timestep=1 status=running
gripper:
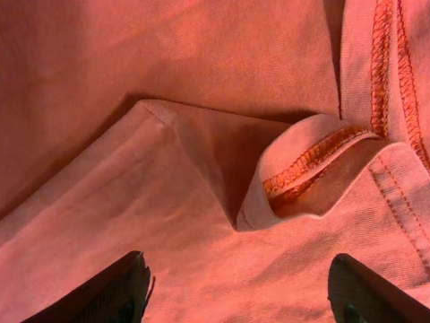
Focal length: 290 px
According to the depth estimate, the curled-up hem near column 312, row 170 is 11.4 centimeters from the camera.
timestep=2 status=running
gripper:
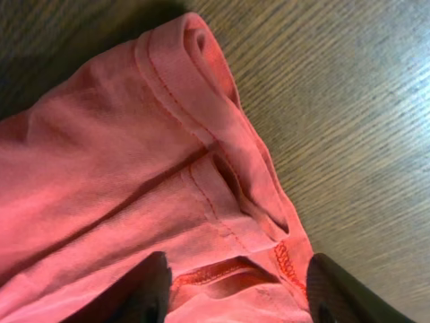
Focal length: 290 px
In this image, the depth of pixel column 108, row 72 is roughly 10.4 centimeters.
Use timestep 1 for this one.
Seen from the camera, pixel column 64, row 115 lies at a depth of 14.3 centimeters.
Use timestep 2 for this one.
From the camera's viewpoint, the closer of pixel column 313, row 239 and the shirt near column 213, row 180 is the shirt near column 213, row 180.
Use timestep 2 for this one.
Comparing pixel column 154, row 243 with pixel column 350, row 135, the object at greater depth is pixel column 154, row 243.
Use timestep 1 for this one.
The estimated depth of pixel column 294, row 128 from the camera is 11.5 centimeters.
